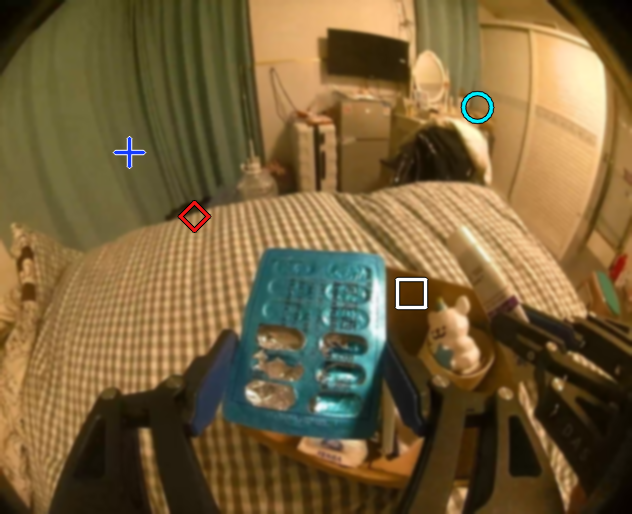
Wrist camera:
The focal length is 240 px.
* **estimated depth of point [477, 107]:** 1611 millimeters
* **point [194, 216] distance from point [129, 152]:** 1305 millimeters
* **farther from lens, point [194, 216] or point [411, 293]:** Point [194, 216]
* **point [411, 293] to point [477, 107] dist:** 2759 millimeters
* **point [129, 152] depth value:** 1150 millimeters
